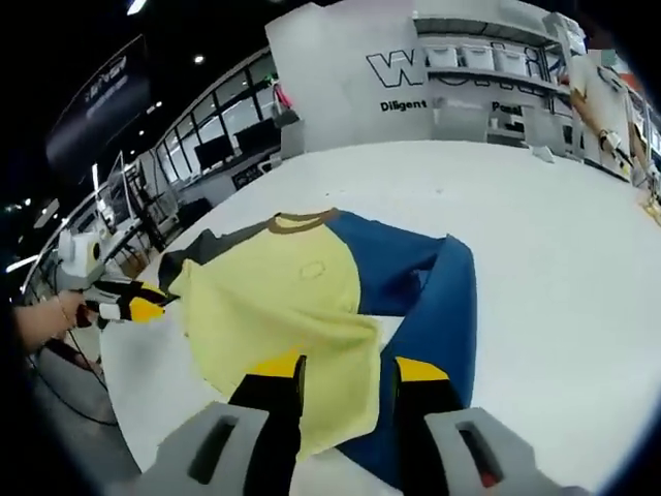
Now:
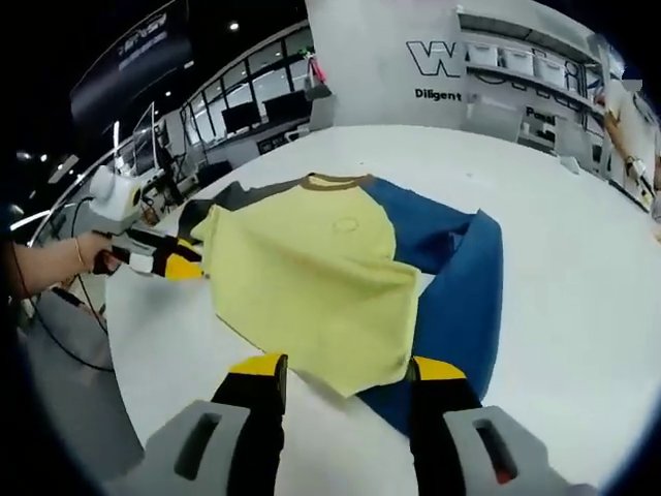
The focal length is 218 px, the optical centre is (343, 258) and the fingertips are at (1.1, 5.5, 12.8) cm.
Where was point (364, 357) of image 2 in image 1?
[338, 414]
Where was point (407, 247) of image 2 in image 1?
[373, 290]
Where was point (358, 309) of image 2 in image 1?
[328, 365]
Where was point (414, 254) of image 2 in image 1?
[380, 298]
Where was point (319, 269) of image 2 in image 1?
[287, 326]
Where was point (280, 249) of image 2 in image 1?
[250, 305]
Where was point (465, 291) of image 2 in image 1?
[435, 330]
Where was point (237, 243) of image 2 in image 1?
[210, 300]
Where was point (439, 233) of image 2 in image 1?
[404, 270]
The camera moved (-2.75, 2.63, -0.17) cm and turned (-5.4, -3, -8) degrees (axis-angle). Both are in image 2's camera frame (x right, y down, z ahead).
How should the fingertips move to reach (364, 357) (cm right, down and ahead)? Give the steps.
Match in image 1: (338, 414)
Lens distortion: too large to triangulate
Estimated depth ≈ 13.3 cm
Right of the camera ≈ 1.4 cm
Down from the camera ≈ 6.6 cm
Offset = (right, down, depth) - fingertips = (1.4, 6.6, 13.3) - (1.1, 5.5, 12.8) = (0.3, 1.1, 0.5) cm
Between the fingers? maybe
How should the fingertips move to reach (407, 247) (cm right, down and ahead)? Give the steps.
Match in image 1: (373, 290)
Lens distortion: small
With the camera's turn undone = (373, 290) rotated by (5.4, 3, 8) degrees = (381, 274)
Parallax in y = 274 - 247 = 27 px
Pixels from centre = 274 - 258 = 16 px
Depth = (focal length × move down - pixels from centre × move ahead) / parallax = (218 × 2.63 - 16 × (-0.17)) / 27 = (573.34 - (-2.72)) / 27 = 576.06 / 27 = 21.3 cm
Right of the camera ≈ 6.5 cm
Down from the camera ≈ -1.1 cm
Offset = (right, down, depth) - fingertips = (6.5, -1.1, 21.3) - (1.1, 5.5, 12.8) = (5.4, -6.6, 8.5) cm
Between the fingers? no
